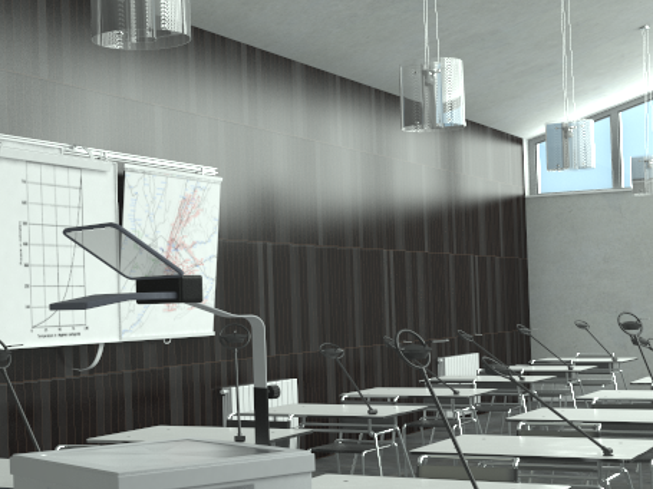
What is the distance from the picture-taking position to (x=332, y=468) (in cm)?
982

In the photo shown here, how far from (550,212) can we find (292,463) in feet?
43.4

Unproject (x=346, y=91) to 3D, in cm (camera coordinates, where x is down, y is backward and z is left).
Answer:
(-135, -1130, -17)

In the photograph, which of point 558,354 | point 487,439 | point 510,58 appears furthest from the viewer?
point 558,354

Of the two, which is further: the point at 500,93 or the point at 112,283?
the point at 500,93

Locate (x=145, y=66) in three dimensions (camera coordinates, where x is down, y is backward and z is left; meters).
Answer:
(-1.17, -8.37, 1.19)

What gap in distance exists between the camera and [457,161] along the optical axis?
1383 centimetres

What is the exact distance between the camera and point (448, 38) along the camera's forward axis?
11.1 meters

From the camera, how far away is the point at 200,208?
8.59m

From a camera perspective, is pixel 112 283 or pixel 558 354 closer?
pixel 112 283

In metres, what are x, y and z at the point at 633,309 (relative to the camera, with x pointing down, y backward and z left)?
(0.77, -15.46, -3.61)

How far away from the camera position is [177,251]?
27.4 ft

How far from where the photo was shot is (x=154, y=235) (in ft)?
26.5

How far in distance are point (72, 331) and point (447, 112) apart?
2.41 metres

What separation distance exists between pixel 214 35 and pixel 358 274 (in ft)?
9.62

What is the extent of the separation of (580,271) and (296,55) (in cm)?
663

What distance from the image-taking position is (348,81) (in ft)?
37.2

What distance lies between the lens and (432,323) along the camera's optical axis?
1292 cm

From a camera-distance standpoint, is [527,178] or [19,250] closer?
[19,250]

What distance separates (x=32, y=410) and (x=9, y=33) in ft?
7.02

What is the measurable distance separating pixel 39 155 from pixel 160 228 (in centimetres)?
143

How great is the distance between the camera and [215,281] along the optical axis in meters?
9.02

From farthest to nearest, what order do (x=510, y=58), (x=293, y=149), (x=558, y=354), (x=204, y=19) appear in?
1. (x=558, y=354)
2. (x=510, y=58)
3. (x=293, y=149)
4. (x=204, y=19)
